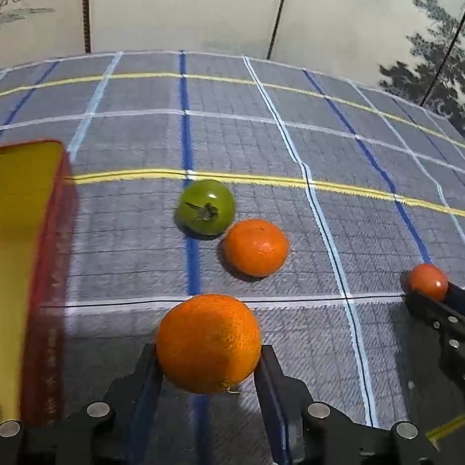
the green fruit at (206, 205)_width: 0.03 metres.
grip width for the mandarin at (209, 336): 0.04 metres.
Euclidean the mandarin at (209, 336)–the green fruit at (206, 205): 0.10 metres.
